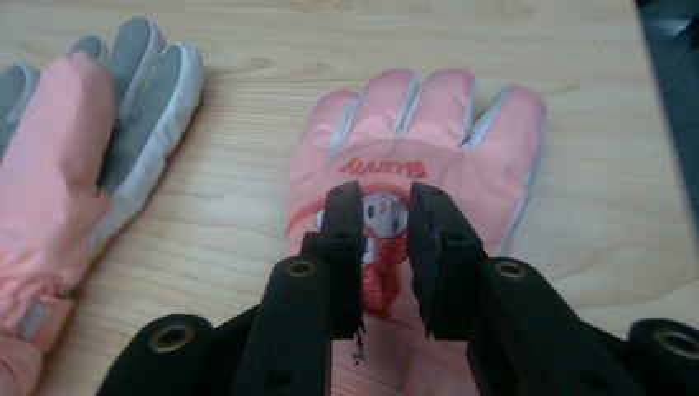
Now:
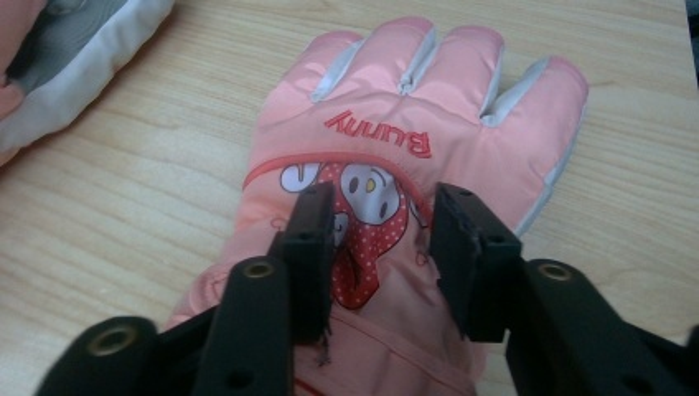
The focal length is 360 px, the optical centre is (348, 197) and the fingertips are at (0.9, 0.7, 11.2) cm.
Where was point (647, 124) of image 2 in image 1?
[611, 119]
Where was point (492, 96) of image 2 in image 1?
[468, 125]
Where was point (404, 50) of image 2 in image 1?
[393, 101]
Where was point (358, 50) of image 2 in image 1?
[356, 107]
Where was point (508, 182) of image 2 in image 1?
[493, 191]
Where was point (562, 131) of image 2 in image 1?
[528, 143]
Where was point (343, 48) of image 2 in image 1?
[344, 107]
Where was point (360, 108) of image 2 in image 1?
[365, 153]
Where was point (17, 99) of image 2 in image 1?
[107, 201]
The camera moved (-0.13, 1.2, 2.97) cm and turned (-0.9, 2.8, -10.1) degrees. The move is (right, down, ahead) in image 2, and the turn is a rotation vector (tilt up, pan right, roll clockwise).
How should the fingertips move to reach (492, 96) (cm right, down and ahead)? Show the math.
In image 1: (468, 125)
Lens distortion: small
Without the rotation = (468, 125) rotated by (0.9, -2.8, 10.1) degrees = (460, 141)
Shift in y = 141 − 96 = 45 px
Pixels from centre = 141 − 197 = -56 px
Depth = (focal length × move down − pixels from centre × move ahead) / shift = (360 × 1.2 − (-56) × 2.97) / 45 = (432 − (-166.32)) / 45 = 598.32 / 45 = 13.3 cm
Right of the camera = (x − centre x) × depth / focal length = (492 − 348) × 13.3 / 360 = 5.3 cm
Down from the camera = (y − centre y) × depth / focal length = (96 − 197) × 13.3 / 360 = -3.7 cm
From the fingertips = (right, down, depth) − fingertips = (5.3, -3.7, 13.3) − (0.9, 0.7, 11.2) = (4.4, -4.4, 2.1) cm
Would closing now pinch that exact spot? no
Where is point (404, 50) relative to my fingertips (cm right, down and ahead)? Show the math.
In image 1: (393, 101)
Lens distortion: small
Without the rotation = (393, 101) rotated by (0.9, -2.8, 10.1) degrees = (392, 103)
Shift in y = 103 − 50 = 53 px
Pixels from centre = 103 − 197 = -94 px
Depth = (focal length × move down − pixels from centre × move ahead) / shift = (360 × 1.2 − (-94) × 2.97) / 53 = (432 − (-279.18)) / 53 = 711.18 / 53 = 13.4 cm
Right of the camera = (x − centre x) × depth / focal length = (404 − 348) × 13.4 / 360 = 2.1 cm
Down from the camera = (y − centre y) × depth / focal length = (50 − 197) × 13.4 / 360 = -5.5 cm
From the fingertips = (right, down, depth) − fingertips = (2.1, -5.5, 13.4) − (0.9, 0.7, 11.2) = (1.2, -6.2, 2.2) cm
Would closing now pinch that exact spot? no
